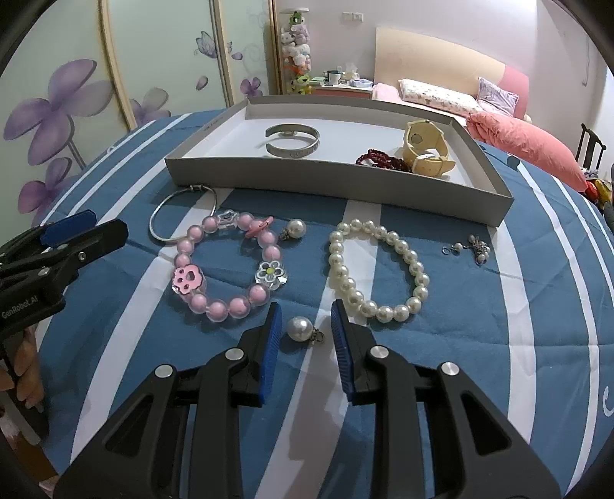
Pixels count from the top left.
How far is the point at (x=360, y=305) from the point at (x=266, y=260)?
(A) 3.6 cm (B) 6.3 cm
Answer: (B) 6.3 cm
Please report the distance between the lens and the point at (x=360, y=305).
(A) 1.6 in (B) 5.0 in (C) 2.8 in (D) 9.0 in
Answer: (B) 5.0 in
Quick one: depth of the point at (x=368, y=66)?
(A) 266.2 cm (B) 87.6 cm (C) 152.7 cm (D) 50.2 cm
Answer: (C) 152.7 cm
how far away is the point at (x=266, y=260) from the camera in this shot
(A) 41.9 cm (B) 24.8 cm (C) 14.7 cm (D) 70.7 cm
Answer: (C) 14.7 cm
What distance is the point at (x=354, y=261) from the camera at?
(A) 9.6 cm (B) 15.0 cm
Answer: (B) 15.0 cm
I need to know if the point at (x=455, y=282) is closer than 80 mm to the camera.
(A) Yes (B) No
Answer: (B) No
